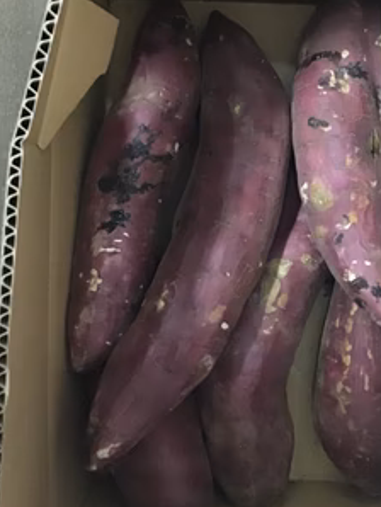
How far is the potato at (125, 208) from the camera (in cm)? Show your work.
Edge pixels: (185, 11), (71, 368)
Physical span: about 21.7 cm
Span in pixels = sqrt((185 - 71)^2 + (368 - 11)^2) = 375 px
Focal length: about 610 px
Distance from the camera = focal length * physical span / span in pixels = 610 * 21.7 / 375 = 35.3 cm
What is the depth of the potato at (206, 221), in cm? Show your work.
Edge pixels: (235, 22), (103, 468)
Physical span: about 26.1 cm
Span in pixels = sqrt((235 - 103)^2 + (468 - 22)^2) = 465 px
Distance from the camera = focal length * physical span / span in pixels = 610 * 26.1 / 465 = 34.2 cm
